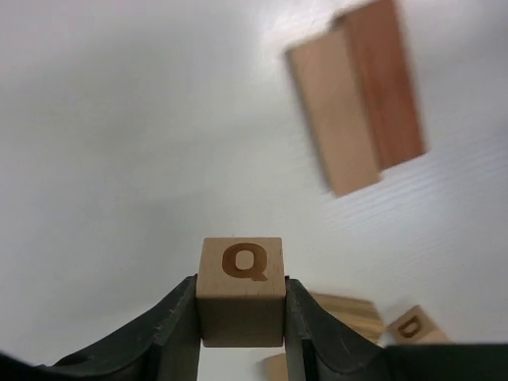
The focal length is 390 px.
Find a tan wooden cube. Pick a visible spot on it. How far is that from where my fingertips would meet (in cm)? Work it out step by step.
Where the fingertips would meet: at (242, 284), depth ≈ 14.9 cm
Tan wooden cube: at (240, 290), depth ≈ 12.5 cm
Ahead = object depth - fingertip depth = 12.5 - 14.9 = -2.4 cm
Right of the fingertips ≈ 0.0 cm
Down from the fingertips ≈ -0.1 cm
Distance = sqrt(ahead^2 + right^2 + down^2) = sqrt((-2.4)^2 + 0.0^2 + (-0.1)^2) = 2.4 cm
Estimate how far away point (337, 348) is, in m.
0.078
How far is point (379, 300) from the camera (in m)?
0.288
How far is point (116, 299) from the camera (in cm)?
27.3
